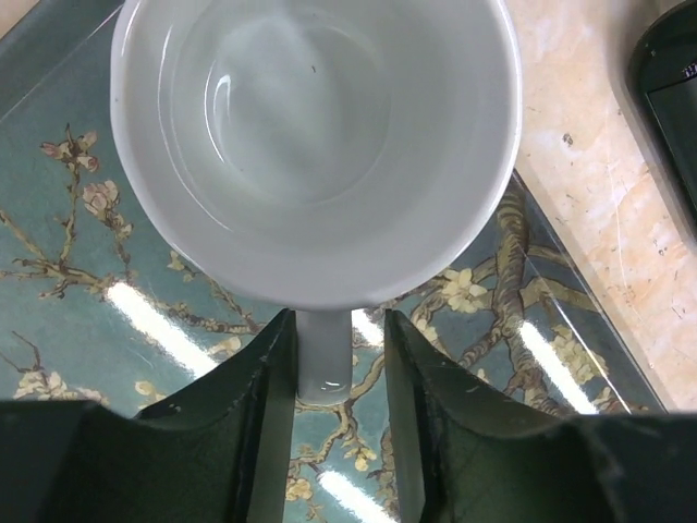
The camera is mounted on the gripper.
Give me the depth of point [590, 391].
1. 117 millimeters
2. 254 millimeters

2

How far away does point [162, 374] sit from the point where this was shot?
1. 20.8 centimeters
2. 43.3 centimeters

1

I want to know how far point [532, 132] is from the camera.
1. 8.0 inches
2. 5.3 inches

1

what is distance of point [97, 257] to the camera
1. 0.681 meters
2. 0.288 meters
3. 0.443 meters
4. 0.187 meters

4

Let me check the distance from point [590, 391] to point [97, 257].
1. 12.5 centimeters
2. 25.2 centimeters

2

